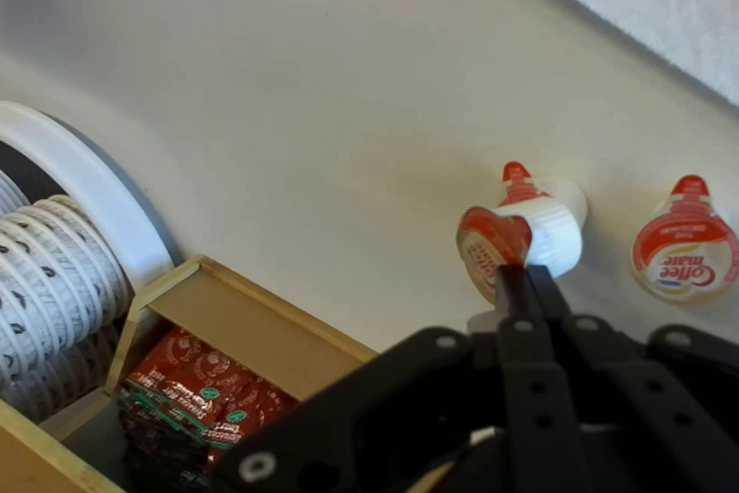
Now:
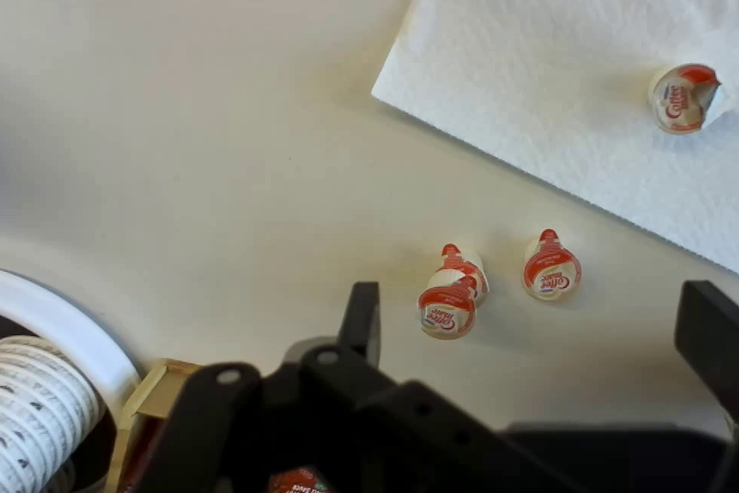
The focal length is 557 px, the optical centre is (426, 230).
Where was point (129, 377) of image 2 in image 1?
[162, 265]
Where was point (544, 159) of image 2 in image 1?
[715, 43]
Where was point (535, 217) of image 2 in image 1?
[679, 155]
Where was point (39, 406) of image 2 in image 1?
[51, 273]
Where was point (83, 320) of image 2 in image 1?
[120, 192]
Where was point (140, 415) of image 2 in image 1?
[150, 311]
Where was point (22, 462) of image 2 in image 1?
[16, 327]
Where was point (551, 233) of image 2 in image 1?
[698, 184]
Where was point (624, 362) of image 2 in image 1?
out of view
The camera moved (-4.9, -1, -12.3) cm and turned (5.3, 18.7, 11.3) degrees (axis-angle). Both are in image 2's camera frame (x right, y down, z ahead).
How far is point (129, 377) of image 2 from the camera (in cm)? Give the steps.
Match in image 1: (162, 265)
Lens distortion: small
Without the rotation = (162, 265) rotated by (-5.3, -18.7, -11.3) degrees = (-97, 420)
Shift in x = -97 − 129 = -226 px
Pixels from centre = -97 − 426 = -523 px
Depth = (focal length × move right − pixels from centre × move ahead) / shift = (557 × (-4.9) − (-523) × (-12.3)) / (-226) = (-2729.3 − 6432.9) / (-226) = -9162.2 / (-226) = 40.5 cm
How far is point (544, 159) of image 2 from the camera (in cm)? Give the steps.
Match in image 1: (715, 43)
Lens distortion: small
Without the rotation = (715, 43) rotated by (-5.3, -18.7, -11.3) degrees = (477, 83)
Shift in y = 83 − 159 = -76 px
Pixels from centre = 83 − 230 = -147 px
Depth = (focal length × move down − pixels from centre × move ahead) / shift = (557 × (-1) − (-147) × (-12.3)) / (-76) = (-557 − 1808.1) / (-76) = -2365.1 / (-76) = 31.1 cm
